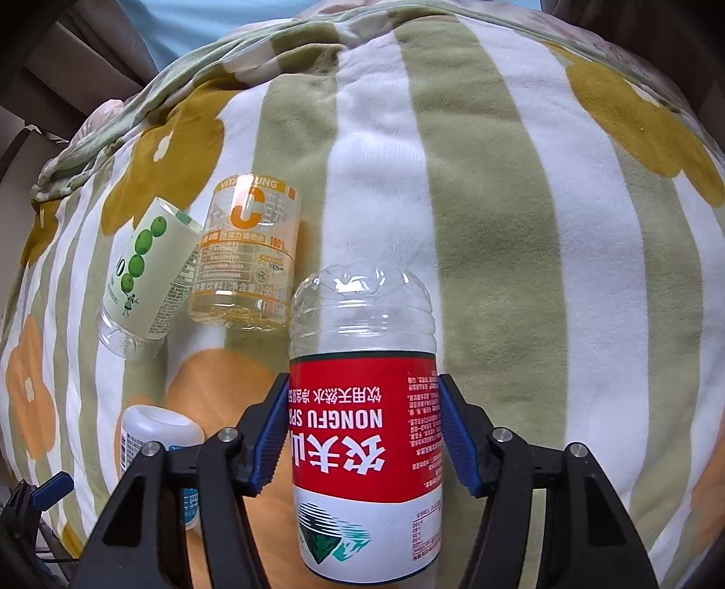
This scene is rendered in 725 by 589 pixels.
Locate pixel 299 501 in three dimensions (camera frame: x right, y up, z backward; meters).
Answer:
(-0.025, -0.076, -0.089)

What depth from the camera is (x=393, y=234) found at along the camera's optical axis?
157mm

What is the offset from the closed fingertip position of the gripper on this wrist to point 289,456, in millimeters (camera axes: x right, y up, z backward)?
(-45, -51, -16)

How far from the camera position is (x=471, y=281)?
0.144 m

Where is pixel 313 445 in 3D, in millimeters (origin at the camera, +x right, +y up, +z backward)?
(-18, -48, -90)

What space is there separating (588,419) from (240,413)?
218mm

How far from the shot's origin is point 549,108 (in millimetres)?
129

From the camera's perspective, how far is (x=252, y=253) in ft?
0.449

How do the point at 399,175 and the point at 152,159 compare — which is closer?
the point at 399,175

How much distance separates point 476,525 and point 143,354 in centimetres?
28.6

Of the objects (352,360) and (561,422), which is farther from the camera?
(561,422)

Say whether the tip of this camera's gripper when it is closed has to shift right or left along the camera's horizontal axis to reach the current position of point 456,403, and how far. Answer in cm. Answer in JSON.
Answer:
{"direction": "right", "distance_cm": 3.4}

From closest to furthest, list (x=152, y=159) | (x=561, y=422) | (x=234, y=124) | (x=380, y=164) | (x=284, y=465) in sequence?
(x=561, y=422) → (x=284, y=465) → (x=380, y=164) → (x=234, y=124) → (x=152, y=159)

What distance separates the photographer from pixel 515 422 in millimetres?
126

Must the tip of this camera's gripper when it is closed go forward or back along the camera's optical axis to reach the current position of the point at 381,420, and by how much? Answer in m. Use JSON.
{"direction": "back", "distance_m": 0.040}

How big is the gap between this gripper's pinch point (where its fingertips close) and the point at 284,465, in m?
0.075

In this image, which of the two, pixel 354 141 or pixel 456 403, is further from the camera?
pixel 354 141

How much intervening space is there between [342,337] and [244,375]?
104 millimetres

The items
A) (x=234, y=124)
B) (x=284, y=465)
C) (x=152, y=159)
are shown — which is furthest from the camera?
(x=152, y=159)

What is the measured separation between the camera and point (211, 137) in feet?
0.707

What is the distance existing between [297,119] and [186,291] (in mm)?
170

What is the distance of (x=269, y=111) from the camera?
0.201m

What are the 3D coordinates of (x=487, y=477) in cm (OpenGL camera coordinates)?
(3.6, -4.9, -6.4)

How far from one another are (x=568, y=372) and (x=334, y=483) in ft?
0.444

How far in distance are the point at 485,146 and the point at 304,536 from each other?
22.8 cm

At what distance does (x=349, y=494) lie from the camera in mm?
81

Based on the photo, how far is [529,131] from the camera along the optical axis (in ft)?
0.439
